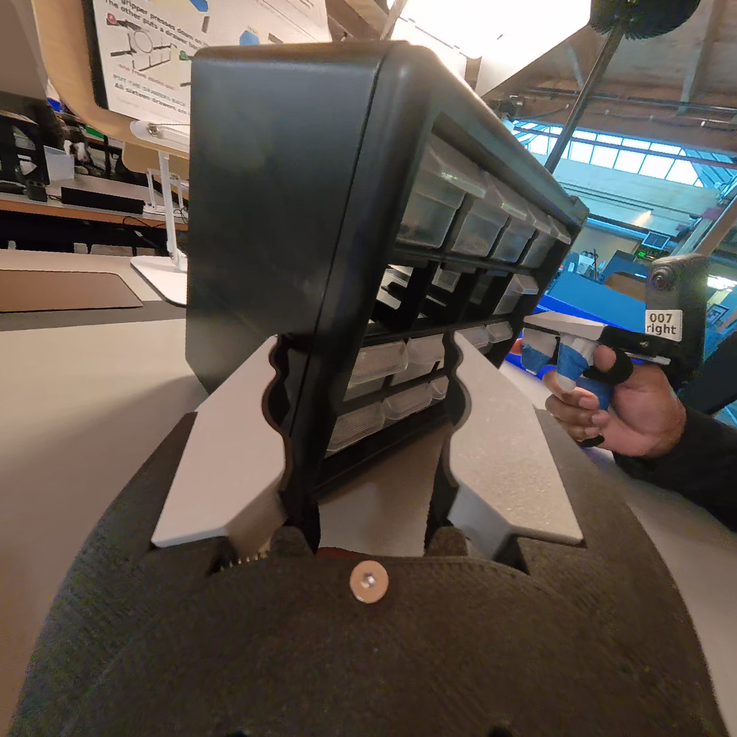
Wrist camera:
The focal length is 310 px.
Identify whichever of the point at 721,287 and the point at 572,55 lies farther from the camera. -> The point at 721,287 is deeper.
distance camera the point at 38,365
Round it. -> The point at 38,365 sits about 23 cm away.
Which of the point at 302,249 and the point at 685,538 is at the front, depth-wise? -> Closer: the point at 302,249
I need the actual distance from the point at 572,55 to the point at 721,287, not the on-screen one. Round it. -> About 373 cm apart.
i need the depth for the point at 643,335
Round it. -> Estimated at 27 cm.
